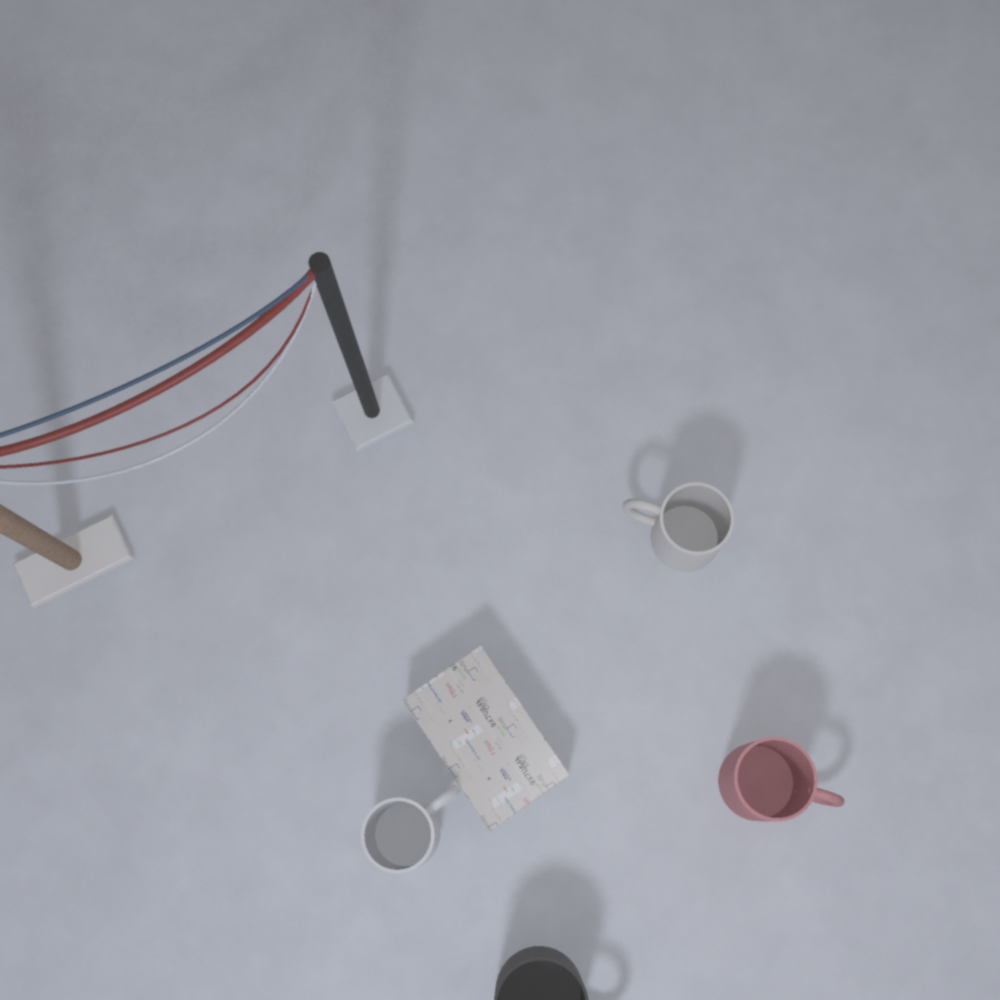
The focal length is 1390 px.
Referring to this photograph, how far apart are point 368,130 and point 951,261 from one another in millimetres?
660

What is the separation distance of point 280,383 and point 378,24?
1.442ft

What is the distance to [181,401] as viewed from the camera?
4.877ft

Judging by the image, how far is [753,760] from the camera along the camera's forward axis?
1.391m

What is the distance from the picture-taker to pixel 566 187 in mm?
1537

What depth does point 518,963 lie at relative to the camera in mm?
1248

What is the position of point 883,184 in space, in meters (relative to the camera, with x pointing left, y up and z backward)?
(-0.424, 0.349, -1.533)

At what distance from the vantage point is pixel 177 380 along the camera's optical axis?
1143 millimetres

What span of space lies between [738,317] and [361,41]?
0.534 m

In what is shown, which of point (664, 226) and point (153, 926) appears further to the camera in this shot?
point (664, 226)

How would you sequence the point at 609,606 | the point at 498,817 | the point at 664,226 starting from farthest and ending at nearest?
the point at 664,226
the point at 609,606
the point at 498,817

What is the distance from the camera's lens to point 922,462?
1462mm

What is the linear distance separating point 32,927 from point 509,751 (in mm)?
503

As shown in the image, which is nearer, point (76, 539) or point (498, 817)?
point (498, 817)

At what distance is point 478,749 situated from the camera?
134.4 centimetres

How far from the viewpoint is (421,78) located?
1.569 meters

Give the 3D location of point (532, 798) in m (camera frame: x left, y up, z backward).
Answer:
(-0.031, -0.287, -1.333)

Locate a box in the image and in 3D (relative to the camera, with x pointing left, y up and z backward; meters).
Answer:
(485, 738), at (0.014, -0.232, -1.346)
